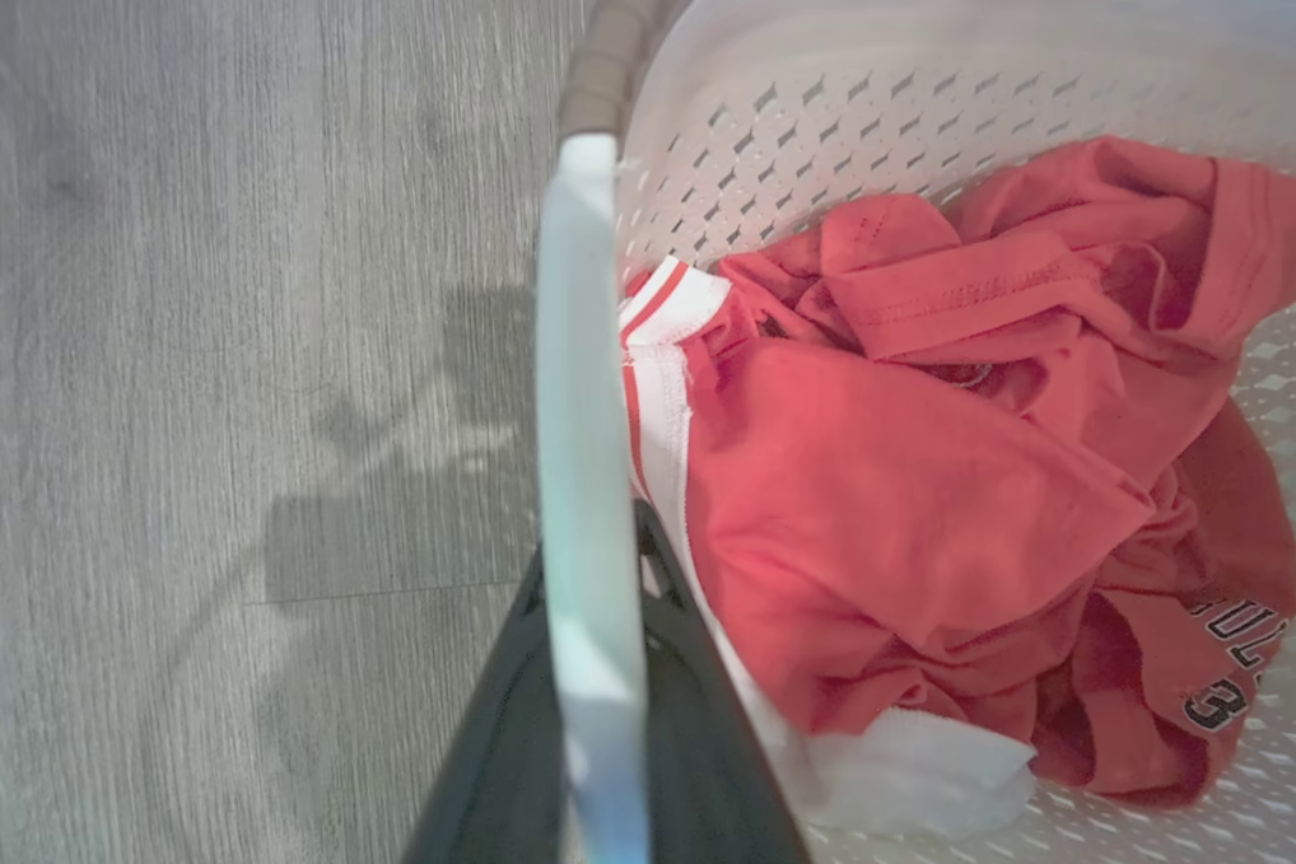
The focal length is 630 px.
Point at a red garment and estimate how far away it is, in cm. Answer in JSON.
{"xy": [991, 538], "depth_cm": 17.2}
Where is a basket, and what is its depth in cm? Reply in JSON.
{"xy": [798, 106], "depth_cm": 14.3}
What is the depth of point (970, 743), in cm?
17.6
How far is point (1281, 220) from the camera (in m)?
0.168
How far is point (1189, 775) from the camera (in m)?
0.175
